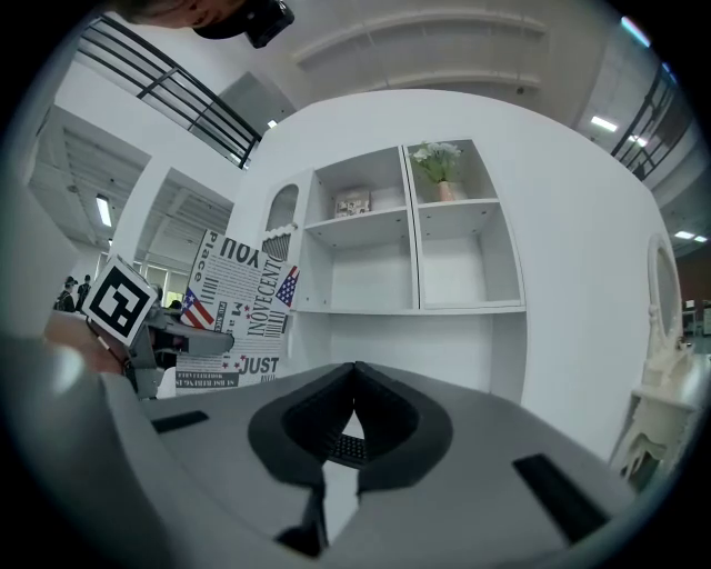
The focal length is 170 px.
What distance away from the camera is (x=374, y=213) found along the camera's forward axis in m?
0.513

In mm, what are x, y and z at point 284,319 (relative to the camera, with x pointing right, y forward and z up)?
(-123, 278, -65)

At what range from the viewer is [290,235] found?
2.052 ft

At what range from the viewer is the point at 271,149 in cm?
143.2

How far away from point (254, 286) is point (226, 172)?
1981mm

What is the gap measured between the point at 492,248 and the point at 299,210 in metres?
0.730

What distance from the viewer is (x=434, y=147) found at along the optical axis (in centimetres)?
46.0

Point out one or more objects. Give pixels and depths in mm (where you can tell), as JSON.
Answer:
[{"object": "book", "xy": [240, 311], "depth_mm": 214}, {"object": "open shelves", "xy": [366, 307]}]

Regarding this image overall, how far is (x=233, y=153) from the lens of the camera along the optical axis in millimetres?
1533

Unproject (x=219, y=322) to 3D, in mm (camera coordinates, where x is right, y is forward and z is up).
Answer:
(-186, 190, -55)

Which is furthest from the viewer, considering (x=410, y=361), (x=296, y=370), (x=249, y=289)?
(x=410, y=361)

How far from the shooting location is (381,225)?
0.578 meters

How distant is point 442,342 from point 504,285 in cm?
30.3

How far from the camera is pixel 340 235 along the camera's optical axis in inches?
26.11

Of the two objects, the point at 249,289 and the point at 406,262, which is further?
the point at 406,262

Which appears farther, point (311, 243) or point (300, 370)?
point (311, 243)

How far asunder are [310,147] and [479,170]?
127.3 centimetres

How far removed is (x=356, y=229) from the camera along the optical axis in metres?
0.616
